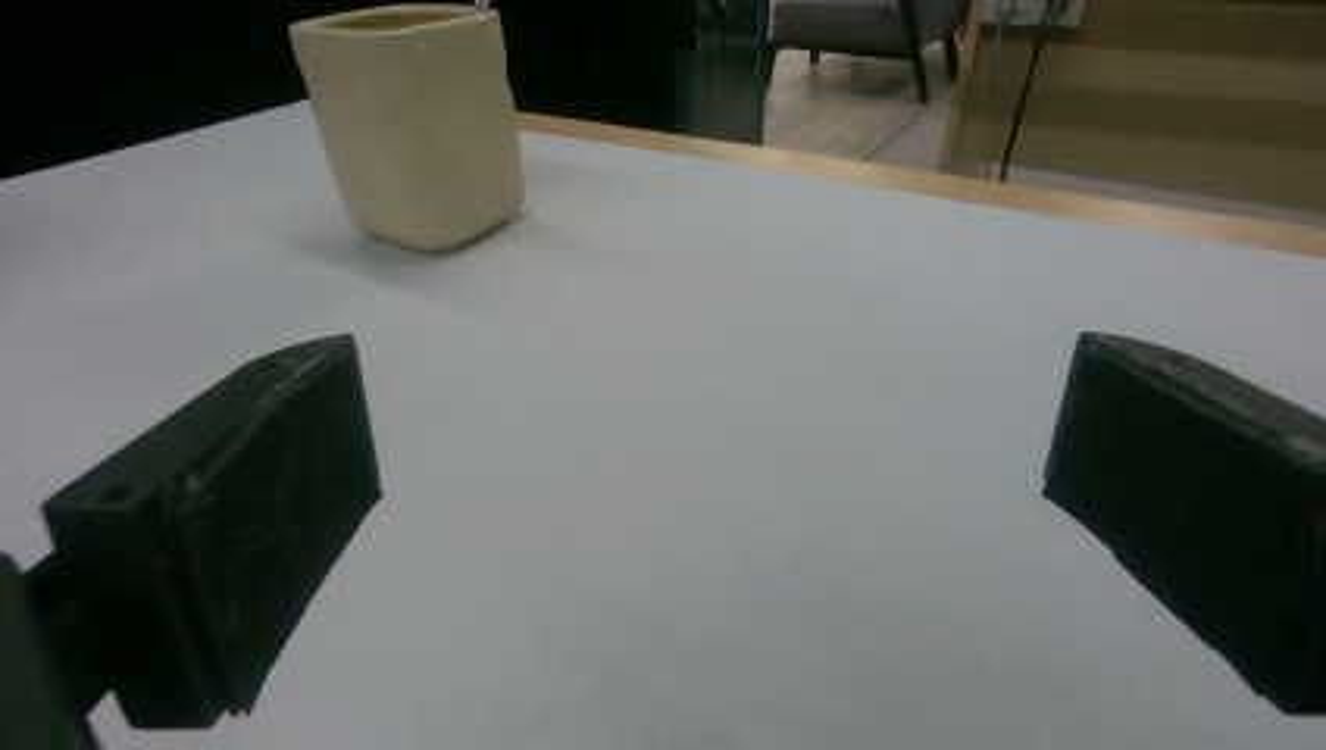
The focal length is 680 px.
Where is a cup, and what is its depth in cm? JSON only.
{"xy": [401, 64], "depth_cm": 30.0}
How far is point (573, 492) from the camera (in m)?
0.216
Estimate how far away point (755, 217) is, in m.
0.388
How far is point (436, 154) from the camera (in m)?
0.328
